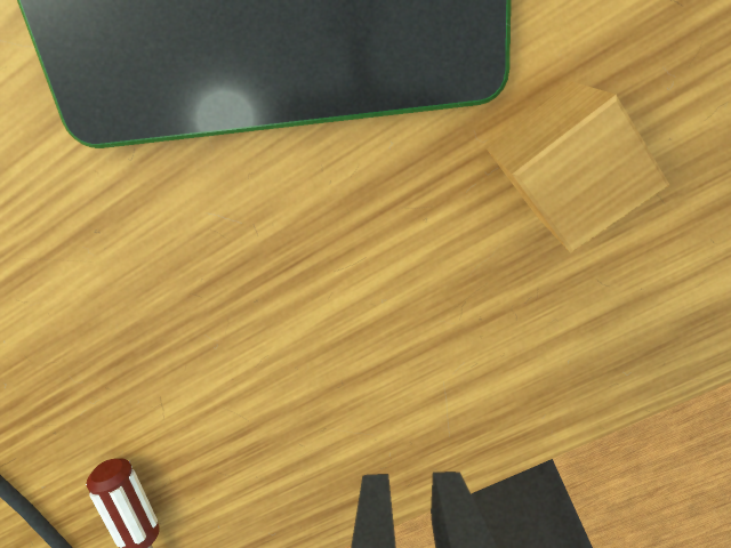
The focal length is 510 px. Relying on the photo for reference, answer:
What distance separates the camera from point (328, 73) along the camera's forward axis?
0.553ft

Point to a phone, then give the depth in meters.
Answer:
(260, 62), 0.166 meters

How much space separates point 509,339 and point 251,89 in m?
0.150

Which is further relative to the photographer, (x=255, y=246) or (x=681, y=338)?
(x=681, y=338)

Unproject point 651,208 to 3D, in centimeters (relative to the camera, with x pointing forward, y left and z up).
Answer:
(20.2, -11.4, 2.6)

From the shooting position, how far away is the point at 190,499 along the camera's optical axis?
270mm

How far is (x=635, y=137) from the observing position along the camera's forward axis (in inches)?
6.00

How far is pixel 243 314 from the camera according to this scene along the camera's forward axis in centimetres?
21.9

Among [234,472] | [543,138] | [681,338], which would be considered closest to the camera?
[543,138]

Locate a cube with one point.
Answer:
(579, 163)

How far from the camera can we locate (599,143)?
0.153 meters

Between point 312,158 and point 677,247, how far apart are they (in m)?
0.154

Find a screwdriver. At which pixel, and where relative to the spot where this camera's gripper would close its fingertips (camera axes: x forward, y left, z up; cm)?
(122,504), offset (13.7, 12.5, -6.4)

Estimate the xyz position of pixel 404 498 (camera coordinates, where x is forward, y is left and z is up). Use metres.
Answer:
(0.274, -0.021, -0.121)

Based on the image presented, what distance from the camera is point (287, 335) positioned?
0.225 meters

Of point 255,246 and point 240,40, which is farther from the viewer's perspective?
point 255,246

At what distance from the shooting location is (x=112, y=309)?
21.7 cm

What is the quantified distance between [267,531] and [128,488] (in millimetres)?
82

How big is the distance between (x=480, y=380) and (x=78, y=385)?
0.187m

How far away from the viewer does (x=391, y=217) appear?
0.658ft
